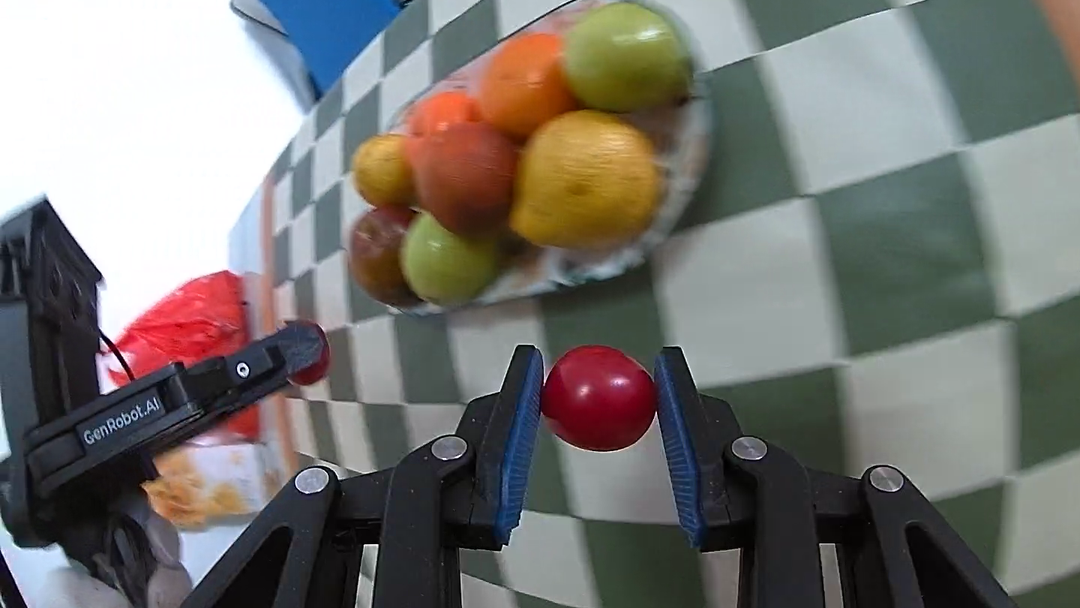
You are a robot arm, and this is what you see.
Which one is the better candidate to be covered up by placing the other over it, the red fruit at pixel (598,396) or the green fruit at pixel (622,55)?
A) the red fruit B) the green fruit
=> A
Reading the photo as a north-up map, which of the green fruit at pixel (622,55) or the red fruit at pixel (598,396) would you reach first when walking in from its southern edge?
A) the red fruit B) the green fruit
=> A
